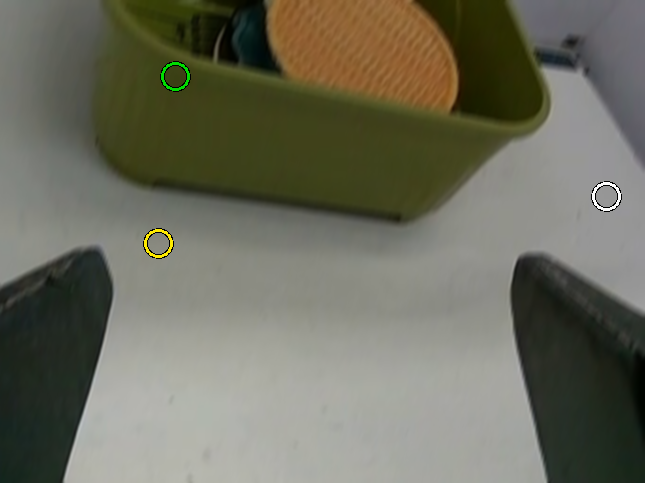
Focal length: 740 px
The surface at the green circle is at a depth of 19.2 inches.
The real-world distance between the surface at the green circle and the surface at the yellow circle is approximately 6.1 inches.
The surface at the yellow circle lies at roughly 23.3 inches from the camera.
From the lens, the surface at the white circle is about 34.3 inches away.
